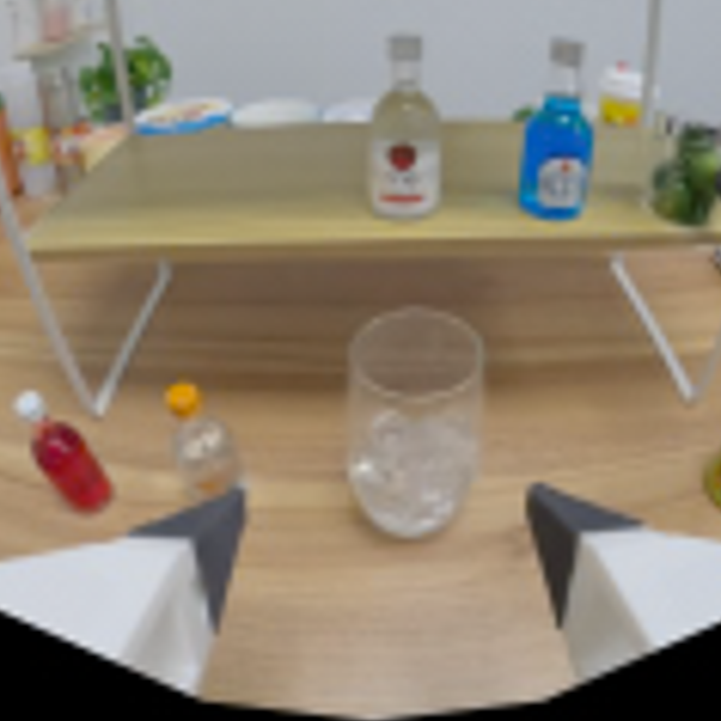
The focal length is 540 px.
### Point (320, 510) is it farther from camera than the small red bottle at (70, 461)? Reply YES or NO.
YES

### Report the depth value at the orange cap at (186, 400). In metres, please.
I'd say 0.279 metres.

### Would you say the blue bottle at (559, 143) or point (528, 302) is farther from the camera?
Point (528, 302) is the farther one.

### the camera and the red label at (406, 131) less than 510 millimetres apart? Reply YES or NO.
YES

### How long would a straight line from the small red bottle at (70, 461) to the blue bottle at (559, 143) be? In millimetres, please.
They're about 336 millimetres apart.

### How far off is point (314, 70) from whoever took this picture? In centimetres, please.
That's 182.5 centimetres.

